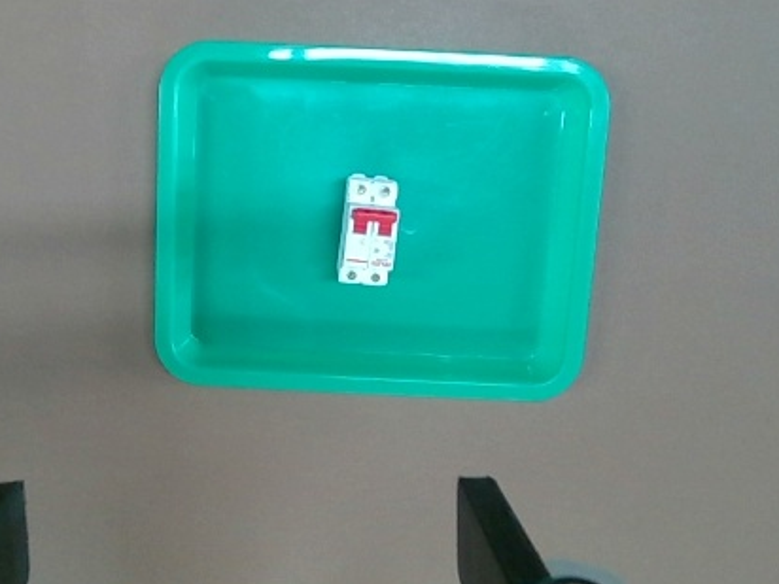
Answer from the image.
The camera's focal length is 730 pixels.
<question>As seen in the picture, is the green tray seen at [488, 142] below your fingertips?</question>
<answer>no</answer>
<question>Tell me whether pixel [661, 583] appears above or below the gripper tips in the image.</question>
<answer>below</answer>
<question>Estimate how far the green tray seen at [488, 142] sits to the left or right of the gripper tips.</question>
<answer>right by 16.8 centimetres</answer>
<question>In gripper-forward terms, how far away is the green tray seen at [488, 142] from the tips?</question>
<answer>41.0 centimetres</answer>
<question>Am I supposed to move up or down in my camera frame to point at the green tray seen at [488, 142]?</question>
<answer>up</answer>
